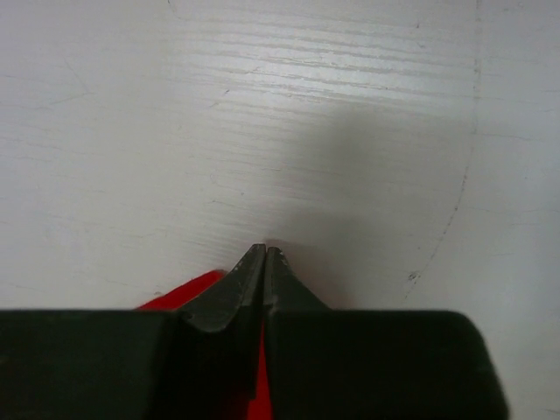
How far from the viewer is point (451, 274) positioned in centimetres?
14.7

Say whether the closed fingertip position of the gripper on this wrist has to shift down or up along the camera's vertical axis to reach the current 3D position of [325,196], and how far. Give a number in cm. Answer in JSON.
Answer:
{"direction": "up", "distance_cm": 2.5}

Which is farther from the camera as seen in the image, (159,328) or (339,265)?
(339,265)

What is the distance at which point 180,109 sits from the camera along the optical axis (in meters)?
0.15

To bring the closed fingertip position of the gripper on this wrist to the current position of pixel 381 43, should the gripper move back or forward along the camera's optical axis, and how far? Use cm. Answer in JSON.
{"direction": "back", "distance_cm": 2.1}

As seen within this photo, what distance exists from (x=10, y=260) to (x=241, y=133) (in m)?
0.15

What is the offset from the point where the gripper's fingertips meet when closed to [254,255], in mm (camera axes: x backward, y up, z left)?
(20, 2, 4)

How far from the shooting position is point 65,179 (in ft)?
0.54

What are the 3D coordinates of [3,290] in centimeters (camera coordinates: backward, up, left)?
(-19.0, -4.2, 15.5)

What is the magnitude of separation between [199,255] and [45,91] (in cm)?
10.3

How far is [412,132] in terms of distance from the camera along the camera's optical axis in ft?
0.44

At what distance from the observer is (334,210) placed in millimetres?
148

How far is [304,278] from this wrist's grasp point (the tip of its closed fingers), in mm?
24

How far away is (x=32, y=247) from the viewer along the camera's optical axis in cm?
17.9

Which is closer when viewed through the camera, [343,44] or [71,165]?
[343,44]

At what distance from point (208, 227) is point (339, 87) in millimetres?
84

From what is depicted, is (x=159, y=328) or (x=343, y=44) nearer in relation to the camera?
(x=159, y=328)

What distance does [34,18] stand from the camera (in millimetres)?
146

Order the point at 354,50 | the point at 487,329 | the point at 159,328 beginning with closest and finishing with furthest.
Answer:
the point at 159,328
the point at 354,50
the point at 487,329

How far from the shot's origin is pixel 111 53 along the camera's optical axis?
14.5 cm

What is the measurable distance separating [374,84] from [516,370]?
142 millimetres

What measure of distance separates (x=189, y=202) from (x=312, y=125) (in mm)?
66

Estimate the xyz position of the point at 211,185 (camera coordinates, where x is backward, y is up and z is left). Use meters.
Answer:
(-0.154, 0.013, 0.031)

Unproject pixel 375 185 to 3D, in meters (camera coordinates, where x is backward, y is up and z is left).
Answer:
(-0.143, 0.013, -0.040)

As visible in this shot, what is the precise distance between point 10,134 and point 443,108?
0.640 ft

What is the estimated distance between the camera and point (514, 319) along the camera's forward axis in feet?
0.49

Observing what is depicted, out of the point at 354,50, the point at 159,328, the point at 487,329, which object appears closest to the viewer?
the point at 159,328
